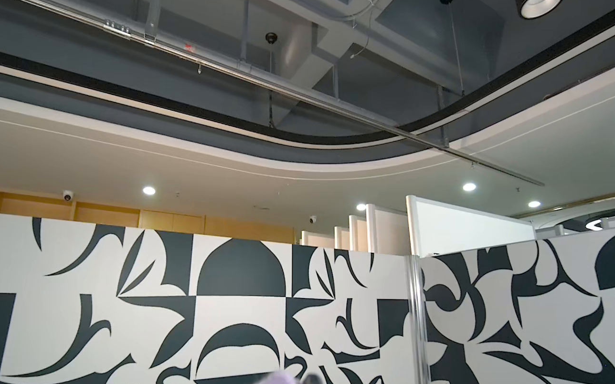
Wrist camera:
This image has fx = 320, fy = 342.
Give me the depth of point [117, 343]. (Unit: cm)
61.3 cm
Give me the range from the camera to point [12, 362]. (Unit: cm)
52.6 cm
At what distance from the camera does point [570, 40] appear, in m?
2.011 m
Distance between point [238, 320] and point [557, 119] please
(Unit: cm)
259.9 cm
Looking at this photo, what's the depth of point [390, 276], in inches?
41.2 in
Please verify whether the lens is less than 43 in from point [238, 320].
Yes
